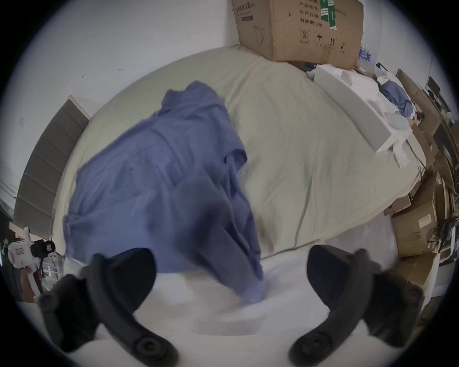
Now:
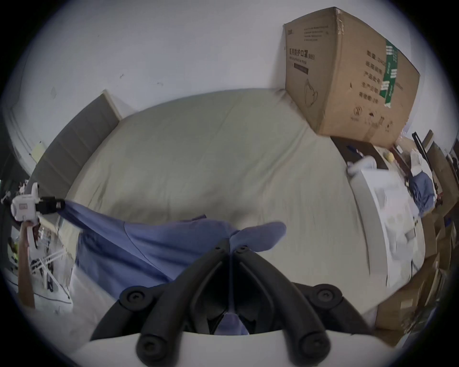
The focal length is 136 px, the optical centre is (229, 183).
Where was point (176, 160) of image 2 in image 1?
[144, 107]
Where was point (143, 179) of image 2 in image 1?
[117, 133]
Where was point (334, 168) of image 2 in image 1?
[294, 75]
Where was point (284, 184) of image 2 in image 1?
[246, 86]
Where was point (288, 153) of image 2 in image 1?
[246, 71]
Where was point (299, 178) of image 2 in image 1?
[260, 81]
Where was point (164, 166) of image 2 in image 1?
[134, 115]
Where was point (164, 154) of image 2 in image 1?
[133, 110]
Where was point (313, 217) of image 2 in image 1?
[283, 100]
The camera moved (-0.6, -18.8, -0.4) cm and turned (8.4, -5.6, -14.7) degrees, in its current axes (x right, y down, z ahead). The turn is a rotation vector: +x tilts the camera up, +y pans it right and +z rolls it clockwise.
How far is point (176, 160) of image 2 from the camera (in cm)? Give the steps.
Same point in image 1: (144, 107)
Lens distortion: too large to triangulate
Estimated depth ≈ 43.0 cm
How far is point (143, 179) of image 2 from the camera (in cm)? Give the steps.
Same point in image 1: (117, 133)
Lens distortion: too large to triangulate
Estimated depth ≈ 40.1 cm
